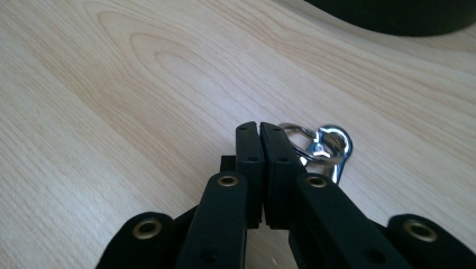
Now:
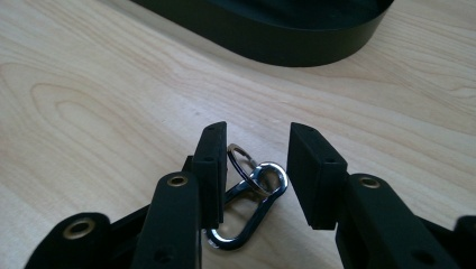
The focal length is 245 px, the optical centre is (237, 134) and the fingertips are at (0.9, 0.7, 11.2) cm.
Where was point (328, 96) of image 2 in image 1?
[443, 70]
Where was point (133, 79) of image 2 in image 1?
[231, 35]
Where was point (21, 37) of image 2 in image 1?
out of view
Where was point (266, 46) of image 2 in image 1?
[380, 9]
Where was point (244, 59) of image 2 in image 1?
[346, 24]
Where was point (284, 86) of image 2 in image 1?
[393, 56]
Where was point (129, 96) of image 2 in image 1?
[228, 52]
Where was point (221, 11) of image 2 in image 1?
out of view
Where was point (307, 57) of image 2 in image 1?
[419, 27]
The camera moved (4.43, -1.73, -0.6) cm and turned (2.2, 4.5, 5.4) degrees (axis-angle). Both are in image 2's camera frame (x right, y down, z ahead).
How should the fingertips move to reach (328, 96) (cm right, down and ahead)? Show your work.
Match in image 1: (443, 70)
Lens distortion: small
With the camera's turn undone = (443, 70) rotated by (-2.2, -4.5, -5.4) degrees = (404, 66)
Parallax in x = 404 − 328 = 76 px
Pixels from centre = 404 − 237 = 167 px
Depth = (focal length × move right − pixels from centre × move ahead) / parallax = (245 × 4.43 − 167 × (-0.6)) / 76 = (1085.35 − (-100.2)) / 76 = 1185.55 / 76 = 15.6 cm
Right of the camera = (x − centre x) × depth / focal length = (328 − 237) × 15.6 / 245 = 5.8 cm
Down from the camera = (y − centre y) × depth / focal length = (96 − 134) × 15.6 / 245 = -2.4 cm
Offset = (right, down, depth) − fingertips = (5.8, -2.4, 15.6) − (0.9, 0.7, 11.2) = (4.9, -3.1, 4.4) cm
Would closing now pinch that exact spot? no
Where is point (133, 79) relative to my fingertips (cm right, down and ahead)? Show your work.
Match in image 1: (231, 35)
Lens distortion: small
With the camera's turn undone = (231, 35) rotated by (-2.2, -4.5, -5.4) degrees = (203, 47)
Parallax in x = 203 − 133 = 70 px
Pixels from centre = 203 − 237 = -34 px
Depth = (focal length × move right − pixels from centre × move ahead) / parallax = (245 × 4.43 − (-34) × (-0.6)) / 70 = (1085.35 − 20.4) / 70 = 1064.95 / 70 = 15.2 cm
Right of the camera = (x − centre x) × depth / focal length = (133 − 237) × 15.2 / 245 = -6.5 cm
Down from the camera = (y − centre y) × depth / focal length = (79 − 134) × 15.2 / 245 = -3.4 cm
Offset = (right, down, depth) − fingertips = (-6.5, -3.4, 15.2) − (0.9, 0.7, 11.2) = (-7.4, -4.1, 4.0) cm
Would closing now pinch that exact spot? no
